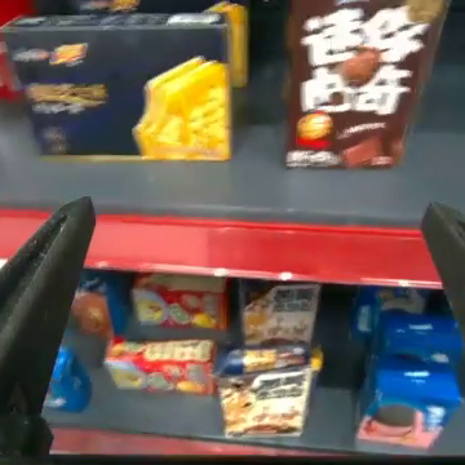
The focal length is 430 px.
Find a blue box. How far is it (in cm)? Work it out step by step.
Pixel: (134, 84)
Edge pixels: (24, 94), (231, 82)
Apparent span = √((231 − 24)² + (94 − 82)²) = 207 px
Actual span ≈ 14.7 cm
Distance = focal length × actual span / apparent span = 430 × 14.7 / 207 = 30.5 cm
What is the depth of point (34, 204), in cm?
30.3
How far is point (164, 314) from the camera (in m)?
0.659
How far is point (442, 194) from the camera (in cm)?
30.4
